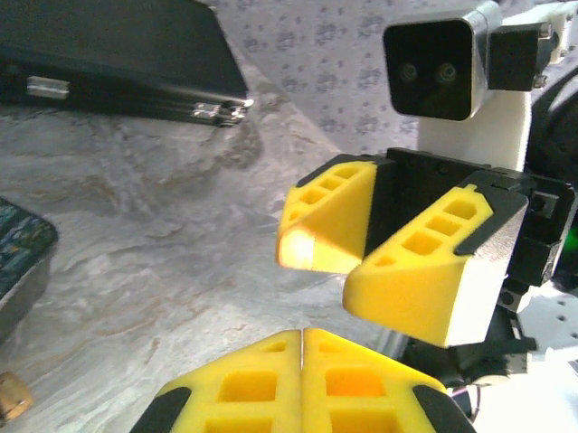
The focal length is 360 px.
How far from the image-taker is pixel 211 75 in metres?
0.45

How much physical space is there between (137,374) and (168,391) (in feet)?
0.90

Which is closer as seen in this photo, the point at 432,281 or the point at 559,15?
the point at 432,281

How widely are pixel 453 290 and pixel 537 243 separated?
0.06 meters

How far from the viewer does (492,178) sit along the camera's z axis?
14.2 cm

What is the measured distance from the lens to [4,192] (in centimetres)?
31.4

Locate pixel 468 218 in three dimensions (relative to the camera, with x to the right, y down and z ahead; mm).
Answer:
(67, 1, 130)

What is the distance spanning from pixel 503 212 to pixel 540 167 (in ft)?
0.33

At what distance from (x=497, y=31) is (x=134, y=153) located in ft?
1.24

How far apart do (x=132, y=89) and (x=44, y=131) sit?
98 millimetres

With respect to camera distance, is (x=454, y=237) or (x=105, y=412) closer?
(x=454, y=237)

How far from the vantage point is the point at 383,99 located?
2.151ft

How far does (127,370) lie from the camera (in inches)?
11.57

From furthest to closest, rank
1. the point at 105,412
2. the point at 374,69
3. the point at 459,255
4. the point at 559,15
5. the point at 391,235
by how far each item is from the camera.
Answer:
the point at 374,69 → the point at 105,412 → the point at 391,235 → the point at 559,15 → the point at 459,255

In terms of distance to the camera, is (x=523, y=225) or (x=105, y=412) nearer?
(x=523, y=225)

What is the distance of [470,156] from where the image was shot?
171 mm

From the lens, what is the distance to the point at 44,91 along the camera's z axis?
35.2 centimetres

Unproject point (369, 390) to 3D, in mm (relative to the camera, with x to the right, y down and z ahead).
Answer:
(17, 36, 72)

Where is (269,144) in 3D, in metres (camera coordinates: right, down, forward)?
(-0.031, -0.112, 0.551)

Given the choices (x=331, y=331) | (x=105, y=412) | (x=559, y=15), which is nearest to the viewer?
(x=559, y=15)

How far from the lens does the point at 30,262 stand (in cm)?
22.1

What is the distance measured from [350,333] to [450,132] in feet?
1.07

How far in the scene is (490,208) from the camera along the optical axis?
0.13 meters
